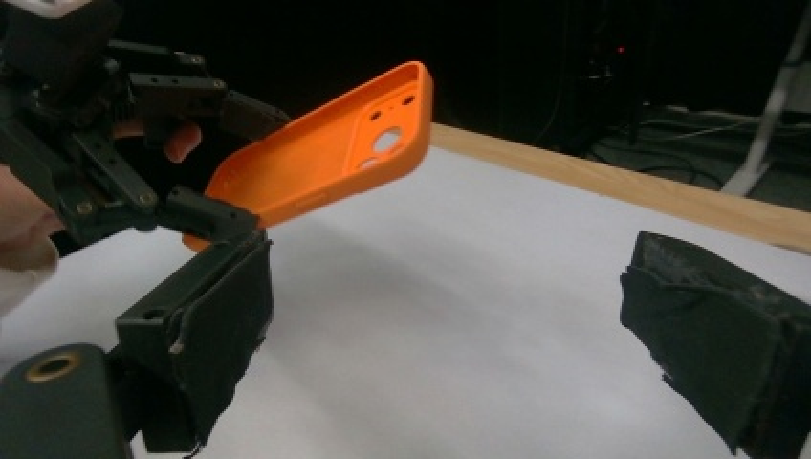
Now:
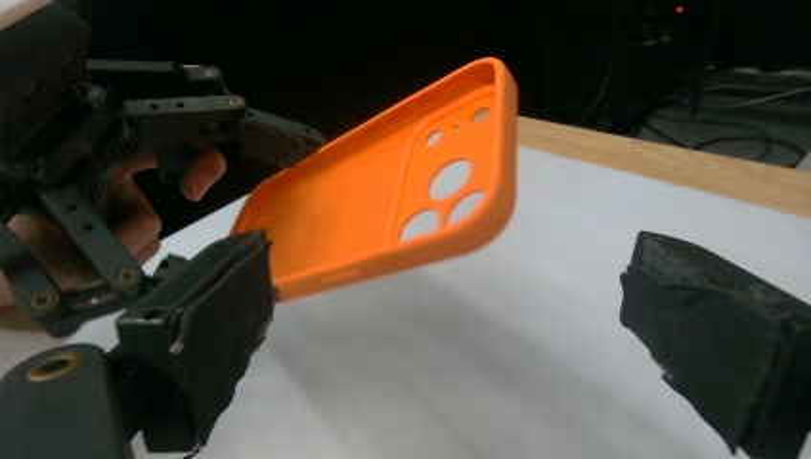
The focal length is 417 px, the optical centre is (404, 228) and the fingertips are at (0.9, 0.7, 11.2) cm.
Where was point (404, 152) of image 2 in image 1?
[354, 125]
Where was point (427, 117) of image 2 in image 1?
[371, 102]
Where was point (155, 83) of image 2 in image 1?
[152, 62]
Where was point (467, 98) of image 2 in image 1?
[400, 89]
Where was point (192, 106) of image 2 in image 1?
[184, 83]
